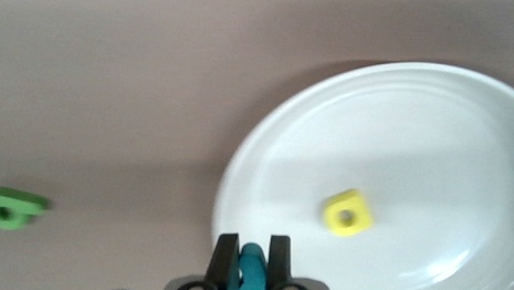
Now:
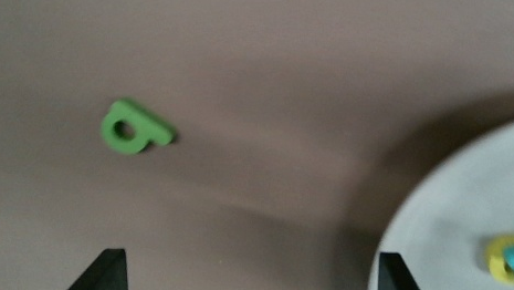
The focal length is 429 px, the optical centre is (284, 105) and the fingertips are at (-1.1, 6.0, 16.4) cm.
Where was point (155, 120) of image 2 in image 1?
[26, 198]
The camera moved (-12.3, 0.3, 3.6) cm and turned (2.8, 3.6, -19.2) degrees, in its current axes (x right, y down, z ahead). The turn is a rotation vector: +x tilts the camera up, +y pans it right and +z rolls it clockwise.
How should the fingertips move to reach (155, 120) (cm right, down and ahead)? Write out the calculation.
In image 1: (26, 198)
Lens distortion: small
Corrected for the turn = (26, 198) rotated by (-2.8, -3.6, 19.2) degrees = (-35, 125)
Shift in x = -35 - 155 = -190 px
Pixels from centre = -35 - 284 = -319 px
Depth = (focal length · move right - pixels from centre · move ahead) / shift = (429 · (-12.3) - (-319) · 3.6) / (-190) = (-5276.7 - (-1148.4)) / (-190) = -4128.3 / (-190) = 21.7 cm
Right of the camera = (x - centre x) · depth / focal length = (155 - 284) · 21.7 / 429 = -6.5 cm
Down from the camera = (y - centre y) · depth / focal length = (120 - 105) · 21.7 / 429 = 0.8 cm
From the fingertips = (right, down, depth) - fingertips = (-6.5, 0.8, 21.7) - (-1.1, 6.0, 16.4) = (-5.4, -5.2, 5.3) cm
Would closing now pinch that exact spot? no
